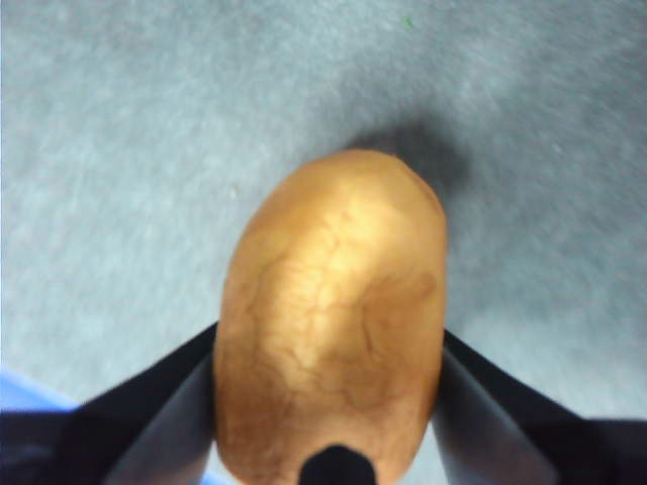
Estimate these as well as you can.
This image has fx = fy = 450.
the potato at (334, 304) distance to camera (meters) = 0.083
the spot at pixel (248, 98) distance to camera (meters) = 0.141
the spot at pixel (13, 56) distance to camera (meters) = 0.149
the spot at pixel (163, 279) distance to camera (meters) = 0.160
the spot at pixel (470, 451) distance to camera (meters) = 0.097
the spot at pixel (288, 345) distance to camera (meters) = 0.083
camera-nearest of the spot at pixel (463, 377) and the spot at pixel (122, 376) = spot at pixel (463, 377)
